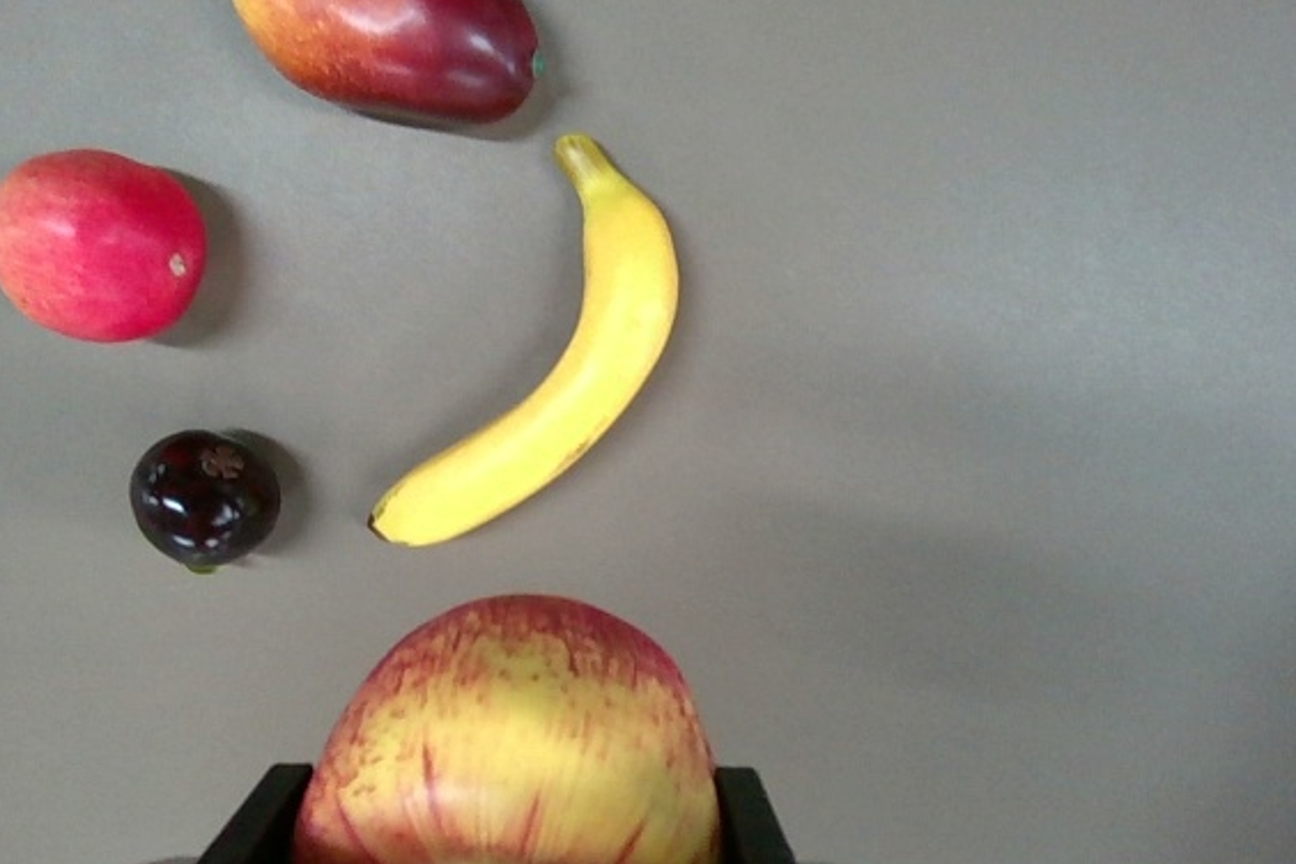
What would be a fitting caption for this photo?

Colourful fruit on a plain grey surface, seen from a gripper's camera.

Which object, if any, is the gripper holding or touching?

It is holding a rounded red and yellow fruit that looks like an apple.

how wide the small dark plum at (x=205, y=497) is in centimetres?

The small dark plum at (x=205, y=497) has a width of 5.9 centimetres.

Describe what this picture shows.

A yellow banana, a pinkish-red round fruit, a glossy dark round fruit and a red-orange oblong fruit lie on a grey surface, while a red and yellow fruit sits between two black gripper fingers at the bottom edge.

